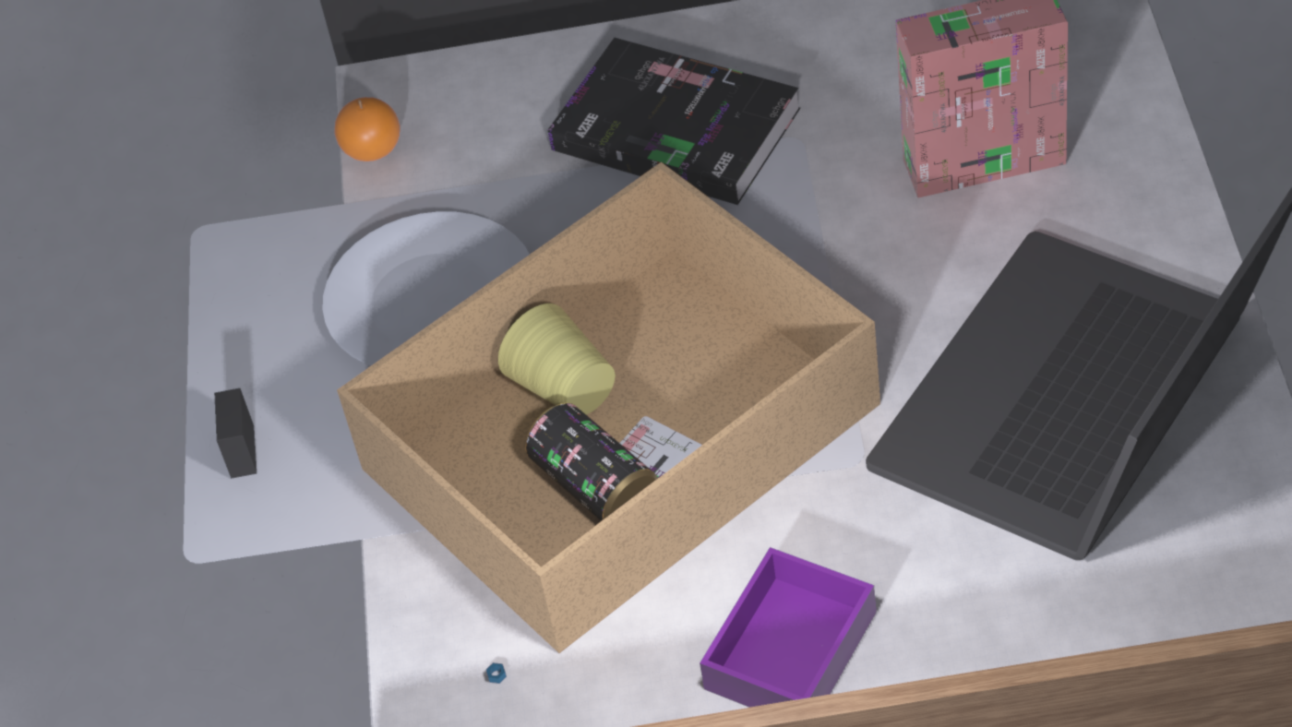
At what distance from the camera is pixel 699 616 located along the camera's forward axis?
7.737 ft

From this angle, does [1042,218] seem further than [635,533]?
Yes

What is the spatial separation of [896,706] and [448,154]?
910mm

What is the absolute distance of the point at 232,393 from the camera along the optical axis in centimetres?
251.4

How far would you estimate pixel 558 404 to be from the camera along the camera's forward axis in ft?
8.04

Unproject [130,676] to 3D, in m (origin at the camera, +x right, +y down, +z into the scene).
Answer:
(-0.688, 0.418, 3.495)

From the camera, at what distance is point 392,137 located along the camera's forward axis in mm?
2754

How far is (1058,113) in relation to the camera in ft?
8.55

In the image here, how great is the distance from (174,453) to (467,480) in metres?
1.35

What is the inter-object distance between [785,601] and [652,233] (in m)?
0.44

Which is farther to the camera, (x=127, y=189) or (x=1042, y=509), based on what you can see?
(x=127, y=189)

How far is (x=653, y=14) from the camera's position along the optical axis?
9.860 ft

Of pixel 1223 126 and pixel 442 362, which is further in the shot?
pixel 1223 126

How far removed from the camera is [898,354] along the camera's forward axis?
8.298 feet

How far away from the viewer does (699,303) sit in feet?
8.52

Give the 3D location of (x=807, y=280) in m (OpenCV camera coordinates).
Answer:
(0.151, -0.077, 2.444)

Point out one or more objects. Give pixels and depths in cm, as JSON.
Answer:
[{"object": "cup", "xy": [556, 359], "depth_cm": 247.2}, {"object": "tray", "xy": [788, 633], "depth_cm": 233.2}]

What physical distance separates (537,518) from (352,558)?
1.18 m
